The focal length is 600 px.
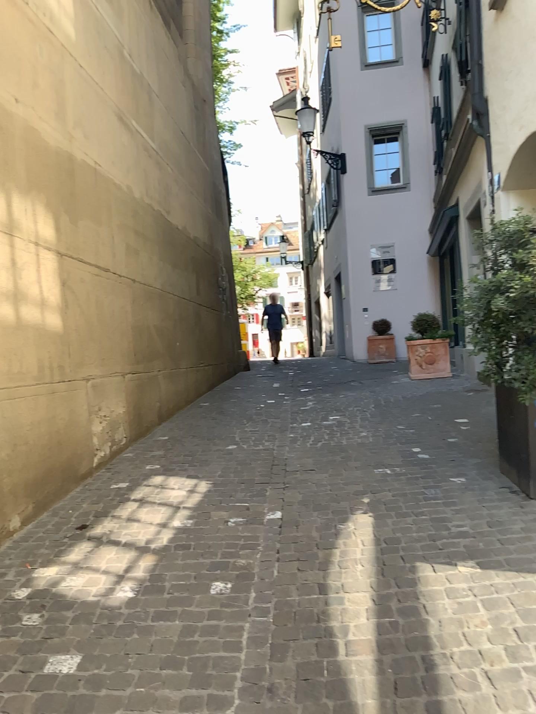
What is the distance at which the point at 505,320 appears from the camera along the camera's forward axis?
3.39m

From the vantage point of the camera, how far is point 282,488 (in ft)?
12.9

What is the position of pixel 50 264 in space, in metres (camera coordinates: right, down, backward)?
(-1.47, -0.60, -4.02)

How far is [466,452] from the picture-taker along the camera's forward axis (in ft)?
14.4

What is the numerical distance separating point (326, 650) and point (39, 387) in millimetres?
2458

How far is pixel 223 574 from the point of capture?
275cm

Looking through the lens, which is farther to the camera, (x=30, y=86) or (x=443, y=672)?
(x=30, y=86)

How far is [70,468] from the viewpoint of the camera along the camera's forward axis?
4.12 metres

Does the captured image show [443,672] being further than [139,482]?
No

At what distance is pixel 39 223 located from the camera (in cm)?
391

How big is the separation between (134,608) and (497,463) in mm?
2668

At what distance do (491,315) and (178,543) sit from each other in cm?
217

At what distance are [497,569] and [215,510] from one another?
1.64 meters

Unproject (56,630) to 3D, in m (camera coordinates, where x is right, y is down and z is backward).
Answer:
(-0.83, 1.08, -2.34)

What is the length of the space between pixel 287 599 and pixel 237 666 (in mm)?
459

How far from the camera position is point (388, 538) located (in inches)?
117

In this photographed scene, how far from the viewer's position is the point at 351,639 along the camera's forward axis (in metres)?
2.17

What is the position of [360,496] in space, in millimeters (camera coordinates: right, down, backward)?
(554, 862, -3637)

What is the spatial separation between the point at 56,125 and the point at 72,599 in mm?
3293

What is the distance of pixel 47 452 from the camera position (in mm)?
3793
